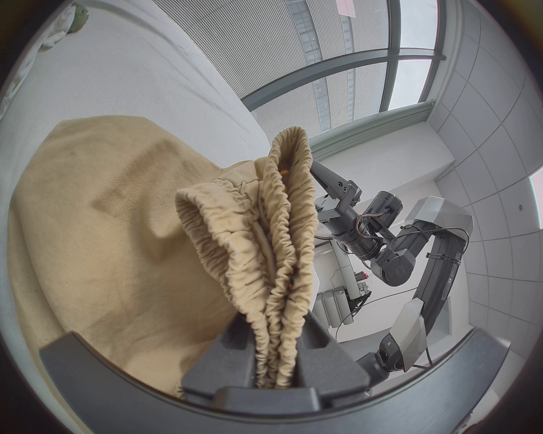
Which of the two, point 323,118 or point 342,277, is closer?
point 323,118

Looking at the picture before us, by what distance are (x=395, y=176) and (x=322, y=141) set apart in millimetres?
1059

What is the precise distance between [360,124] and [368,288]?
237.4 cm

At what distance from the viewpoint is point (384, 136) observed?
157.0cm

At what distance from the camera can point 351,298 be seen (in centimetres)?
187.3

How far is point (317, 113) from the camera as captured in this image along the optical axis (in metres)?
1.30

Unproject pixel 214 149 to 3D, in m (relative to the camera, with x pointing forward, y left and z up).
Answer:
(0.310, 0.132, 0.157)

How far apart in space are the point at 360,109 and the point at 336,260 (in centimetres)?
219.4

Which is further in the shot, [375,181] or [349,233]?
[375,181]

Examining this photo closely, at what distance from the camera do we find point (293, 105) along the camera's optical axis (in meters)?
1.17

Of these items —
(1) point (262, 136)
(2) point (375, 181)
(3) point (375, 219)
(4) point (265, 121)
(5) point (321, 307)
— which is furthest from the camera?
(5) point (321, 307)

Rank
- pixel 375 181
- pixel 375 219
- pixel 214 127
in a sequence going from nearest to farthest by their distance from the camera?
pixel 375 219 → pixel 214 127 → pixel 375 181

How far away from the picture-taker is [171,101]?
207 mm

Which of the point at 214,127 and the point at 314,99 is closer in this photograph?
the point at 214,127

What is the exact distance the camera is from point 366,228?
0.22 metres

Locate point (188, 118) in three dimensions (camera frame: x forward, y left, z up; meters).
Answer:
(0.247, 0.175, 0.208)

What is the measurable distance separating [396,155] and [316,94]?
135.2cm

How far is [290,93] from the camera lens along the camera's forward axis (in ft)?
3.44

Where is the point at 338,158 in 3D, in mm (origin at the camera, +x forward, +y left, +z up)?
(1771, -901, 780)

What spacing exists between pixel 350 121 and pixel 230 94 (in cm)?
151.6

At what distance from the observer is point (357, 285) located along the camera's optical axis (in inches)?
74.08

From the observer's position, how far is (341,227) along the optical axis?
22.1cm

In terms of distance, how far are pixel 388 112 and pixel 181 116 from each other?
224.8 cm
